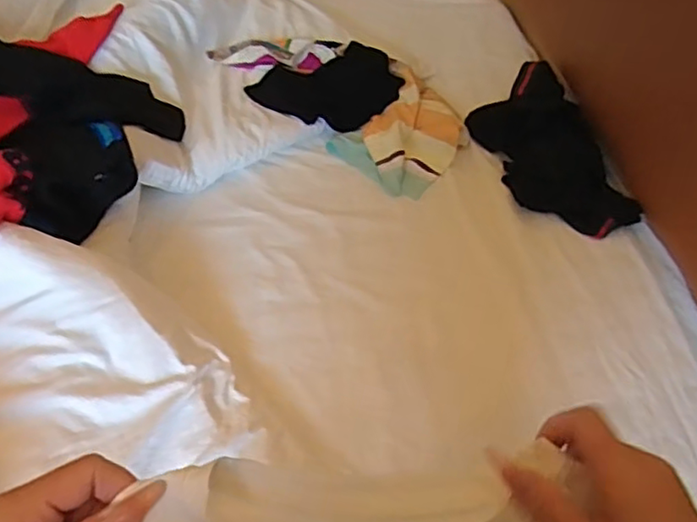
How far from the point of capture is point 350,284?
1040 mm

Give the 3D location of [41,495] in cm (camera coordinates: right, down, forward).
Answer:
(-13.5, 10.3, 27.5)

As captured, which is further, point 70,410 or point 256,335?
point 256,335

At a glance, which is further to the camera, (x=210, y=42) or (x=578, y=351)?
(x=210, y=42)

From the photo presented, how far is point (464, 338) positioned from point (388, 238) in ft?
0.81

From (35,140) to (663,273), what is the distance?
1034 millimetres

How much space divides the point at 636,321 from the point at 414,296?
35.0 centimetres

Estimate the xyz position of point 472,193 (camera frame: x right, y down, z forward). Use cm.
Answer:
(23.5, -12.9, 116.9)

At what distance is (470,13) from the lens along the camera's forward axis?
1564 mm

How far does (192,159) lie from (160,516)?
92.7 cm

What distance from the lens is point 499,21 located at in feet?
5.05

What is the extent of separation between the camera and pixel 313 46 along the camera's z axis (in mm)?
1344

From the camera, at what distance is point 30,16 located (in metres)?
1.30

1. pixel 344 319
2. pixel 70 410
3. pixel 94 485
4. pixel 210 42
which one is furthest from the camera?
pixel 210 42

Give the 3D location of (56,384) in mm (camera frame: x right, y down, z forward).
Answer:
(-359, 152, 767)

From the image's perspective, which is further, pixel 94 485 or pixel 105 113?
pixel 105 113

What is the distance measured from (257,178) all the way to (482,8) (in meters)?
0.81

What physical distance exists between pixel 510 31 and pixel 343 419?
44.10 inches

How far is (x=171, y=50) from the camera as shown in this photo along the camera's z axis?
4.197ft

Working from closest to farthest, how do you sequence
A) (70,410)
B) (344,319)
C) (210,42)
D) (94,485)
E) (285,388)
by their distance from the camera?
(94,485)
(70,410)
(285,388)
(344,319)
(210,42)

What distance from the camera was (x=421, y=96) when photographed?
1.29 metres

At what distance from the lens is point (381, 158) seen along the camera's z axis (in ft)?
3.97

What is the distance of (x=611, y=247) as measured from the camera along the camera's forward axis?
1.07 meters
